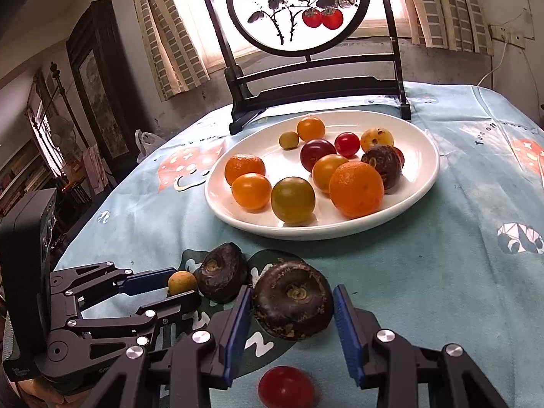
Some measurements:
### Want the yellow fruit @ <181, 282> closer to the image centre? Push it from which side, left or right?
Left

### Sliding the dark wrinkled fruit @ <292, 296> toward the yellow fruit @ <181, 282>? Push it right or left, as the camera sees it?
Left

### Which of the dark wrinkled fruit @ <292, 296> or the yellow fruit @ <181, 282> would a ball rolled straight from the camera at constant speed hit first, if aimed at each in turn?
The dark wrinkled fruit

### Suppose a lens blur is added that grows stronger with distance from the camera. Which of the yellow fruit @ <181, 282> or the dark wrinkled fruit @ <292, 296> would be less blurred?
The dark wrinkled fruit

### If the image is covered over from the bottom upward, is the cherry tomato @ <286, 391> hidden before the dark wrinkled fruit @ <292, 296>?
Yes

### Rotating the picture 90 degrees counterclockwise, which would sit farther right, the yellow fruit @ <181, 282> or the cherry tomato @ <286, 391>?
The cherry tomato

